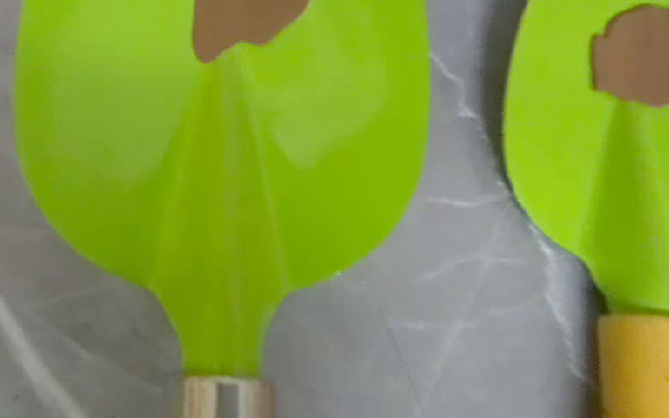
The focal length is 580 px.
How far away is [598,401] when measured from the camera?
0.156 m

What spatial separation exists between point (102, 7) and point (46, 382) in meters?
0.076

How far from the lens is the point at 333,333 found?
138 millimetres

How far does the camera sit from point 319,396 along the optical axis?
0.136 m

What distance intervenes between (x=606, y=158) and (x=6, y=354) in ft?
0.475

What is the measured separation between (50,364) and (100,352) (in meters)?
0.011

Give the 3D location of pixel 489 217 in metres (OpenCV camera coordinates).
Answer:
(0.035, 0.001, 0.150)

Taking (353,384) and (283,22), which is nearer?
(283,22)

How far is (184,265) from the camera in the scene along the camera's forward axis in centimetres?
9.5

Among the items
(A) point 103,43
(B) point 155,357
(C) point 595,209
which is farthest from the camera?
(C) point 595,209

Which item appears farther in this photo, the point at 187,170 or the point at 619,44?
the point at 619,44

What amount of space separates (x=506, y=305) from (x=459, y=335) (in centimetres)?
1.3

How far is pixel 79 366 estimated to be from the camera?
0.121 m

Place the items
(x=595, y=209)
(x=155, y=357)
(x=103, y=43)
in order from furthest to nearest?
(x=595, y=209) → (x=155, y=357) → (x=103, y=43)

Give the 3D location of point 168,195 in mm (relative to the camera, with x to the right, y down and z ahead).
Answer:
(-29, -2, 97)

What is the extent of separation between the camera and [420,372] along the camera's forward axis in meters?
0.143

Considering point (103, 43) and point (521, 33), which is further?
point (521, 33)

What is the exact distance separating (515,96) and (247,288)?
0.276 ft

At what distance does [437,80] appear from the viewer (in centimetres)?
14.7

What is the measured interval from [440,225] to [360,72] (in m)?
0.052

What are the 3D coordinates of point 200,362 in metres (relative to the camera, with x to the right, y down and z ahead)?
(-0.022, 0.022, 0.091)

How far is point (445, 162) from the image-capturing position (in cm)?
14.7

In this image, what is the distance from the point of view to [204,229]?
95 millimetres
